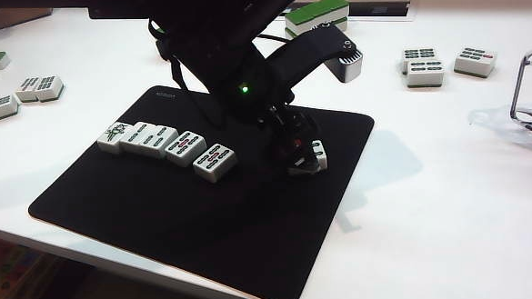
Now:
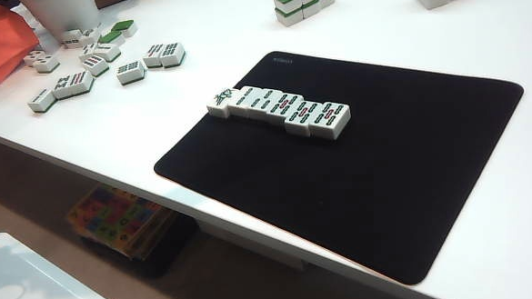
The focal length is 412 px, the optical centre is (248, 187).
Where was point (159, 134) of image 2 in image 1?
[34, 172]
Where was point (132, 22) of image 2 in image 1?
[4, 54]
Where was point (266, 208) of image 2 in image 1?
[149, 244]
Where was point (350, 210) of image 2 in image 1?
[231, 239]
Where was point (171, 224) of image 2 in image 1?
[60, 265]
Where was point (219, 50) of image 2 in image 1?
[100, 84]
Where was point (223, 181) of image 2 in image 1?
[104, 219]
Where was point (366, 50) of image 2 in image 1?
hidden
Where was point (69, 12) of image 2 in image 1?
out of view
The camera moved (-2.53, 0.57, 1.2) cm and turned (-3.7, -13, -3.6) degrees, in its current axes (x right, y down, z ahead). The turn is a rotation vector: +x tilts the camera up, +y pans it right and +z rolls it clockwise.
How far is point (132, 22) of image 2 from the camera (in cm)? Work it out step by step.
Same point in image 1: (4, 54)
Lens distortion: small
With the camera's turn undone = (4, 54) rotated by (3.7, 13, 3.6) degrees = (122, 27)
Shift in x = 122 - 132 = -10 px
Pixels from centre = 122 - 248 = -126 px
Depth = (focal length * move right - pixels from centre * move ahead) / shift = (412 * (-2.53) - (-126) * 1.2) / (-10) = (-1042.36 - (-151.2)) / (-10) = -891.16 / (-10) = 89.1 cm
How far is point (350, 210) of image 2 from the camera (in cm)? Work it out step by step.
Same point in image 1: (231, 239)
Lens distortion: small
With the camera's turn undone = (231, 239) rotated by (3.7, 13, 3.6) degrees = (323, 214)
Shift in x = 323 - 350 = -27 px
Pixels from centre = 323 - 248 = 75 px
Depth = (focal length * move right - pixels from centre * move ahead) / shift = (412 * (-2.53) - 75 * 1.2) / (-27) = (-1042.36 - 90) / (-27) = -1132.36 / (-27) = 41.9 cm
